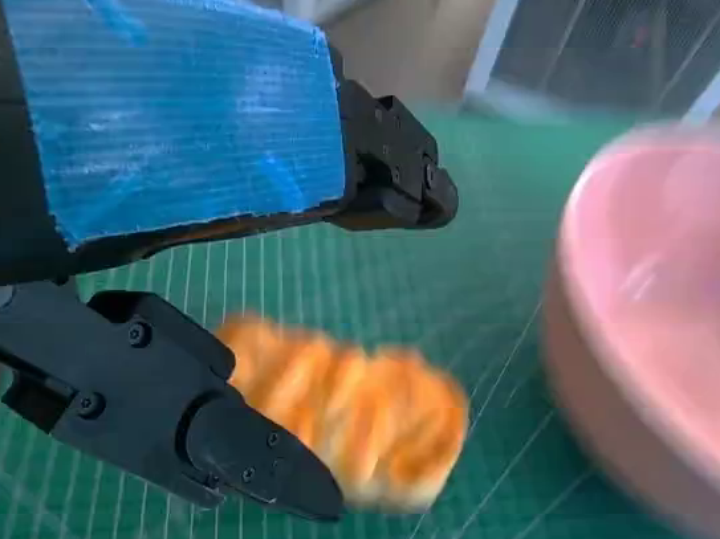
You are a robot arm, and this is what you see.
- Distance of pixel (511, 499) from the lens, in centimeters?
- About 22.4 centimeters.
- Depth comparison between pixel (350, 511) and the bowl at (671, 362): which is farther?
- The bowl at (671, 362).
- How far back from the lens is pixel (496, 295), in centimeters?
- About 29.2 centimeters.
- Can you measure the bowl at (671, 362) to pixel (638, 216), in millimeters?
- About 79 millimeters.
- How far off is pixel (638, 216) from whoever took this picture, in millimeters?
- About 263 millimeters.
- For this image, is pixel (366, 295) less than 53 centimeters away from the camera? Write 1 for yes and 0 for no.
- 1
